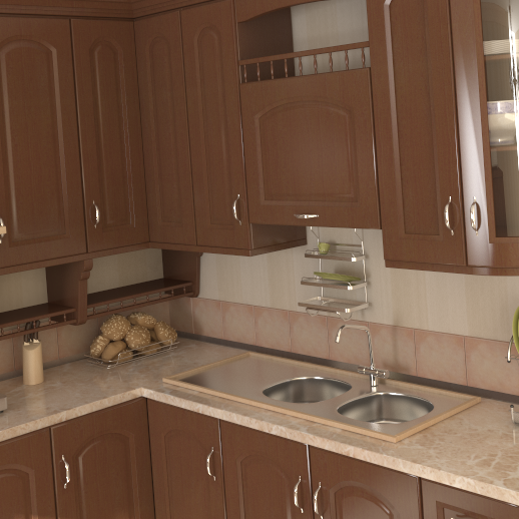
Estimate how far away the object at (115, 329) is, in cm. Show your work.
Opposite edges: (122, 315), (108, 339)
Real span ~ 11.5 cm
Span in pixels = sqrt((122 - 108)**2 + (339 - 315)**2) = 28 px
Focal length ~ 890 px
Depth = focal length * real span / span in pixels = 890 * 11.5 / 28 = 365.5 cm
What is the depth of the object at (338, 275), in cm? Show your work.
Opposite edges: (313, 274), (358, 278)
Real span ~ 16.4 cm
Span in pixels = sqrt((358 - 313)**2 + (278 - 274)**2) = 45 px
Depth = focal length * real span / span in pixels = 890 * 16.4 / 45 = 324.4 cm
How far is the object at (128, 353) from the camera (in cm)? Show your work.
Opposite edges: (88, 361), (181, 343)
Real span ~ 39.6 cm
Span in pixels = sqrt((181 - 88)**2 + (361 - 343)**2) = 95 px
Depth = focal length * real span / span in pixels = 890 * 39.6 / 95 = 371.0 cm
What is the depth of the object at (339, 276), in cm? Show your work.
Opposite edges: (313, 273), (359, 279)
Real span ~ 16.8 cm
Span in pixels = sqrt((359 - 313)**2 + (279 - 273)**2) = 46 px
Depth = focal length * real span / span in pixels = 890 * 16.8 / 46 = 325.0 cm
